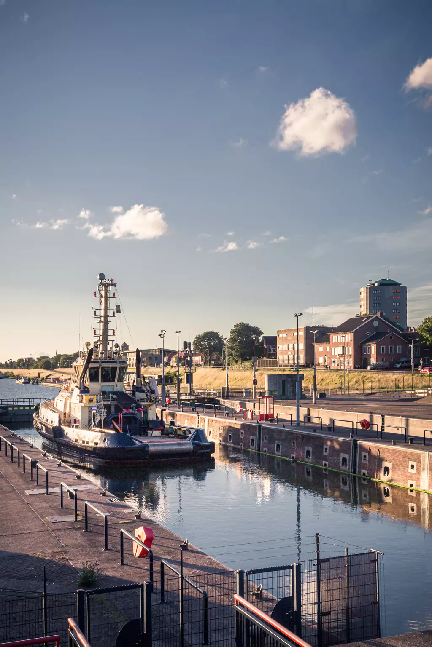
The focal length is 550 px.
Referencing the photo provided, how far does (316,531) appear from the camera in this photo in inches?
961

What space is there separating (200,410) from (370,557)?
170 ft

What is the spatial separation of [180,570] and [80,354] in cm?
3851

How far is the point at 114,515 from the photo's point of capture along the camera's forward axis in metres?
21.0

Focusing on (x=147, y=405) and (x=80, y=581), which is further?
(x=147, y=405)

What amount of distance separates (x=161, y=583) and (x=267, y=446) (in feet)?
109

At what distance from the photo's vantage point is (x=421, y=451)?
1184 inches

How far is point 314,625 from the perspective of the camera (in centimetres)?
1247

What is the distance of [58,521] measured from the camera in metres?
19.9

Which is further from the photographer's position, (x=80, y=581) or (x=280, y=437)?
(x=280, y=437)

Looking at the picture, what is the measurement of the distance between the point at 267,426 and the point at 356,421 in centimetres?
773

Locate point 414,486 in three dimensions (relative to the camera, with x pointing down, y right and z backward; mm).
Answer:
(9058, 11050, -30422)

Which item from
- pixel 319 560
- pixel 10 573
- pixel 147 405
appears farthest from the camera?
pixel 147 405

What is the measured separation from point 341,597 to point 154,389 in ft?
126

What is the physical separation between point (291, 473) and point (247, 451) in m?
9.82

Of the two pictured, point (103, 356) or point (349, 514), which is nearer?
point (349, 514)

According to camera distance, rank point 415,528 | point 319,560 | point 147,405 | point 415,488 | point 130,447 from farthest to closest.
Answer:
point 147,405 → point 130,447 → point 415,488 → point 415,528 → point 319,560

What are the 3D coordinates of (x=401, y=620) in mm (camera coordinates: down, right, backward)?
(8403, 5247, -15461)

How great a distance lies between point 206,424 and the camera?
55.7 metres

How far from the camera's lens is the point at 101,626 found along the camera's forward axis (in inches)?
463

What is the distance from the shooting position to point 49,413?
53094 millimetres

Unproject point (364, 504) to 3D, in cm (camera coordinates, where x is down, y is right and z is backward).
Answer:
(962, 787, -2906)

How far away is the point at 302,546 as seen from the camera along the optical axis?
2234 centimetres
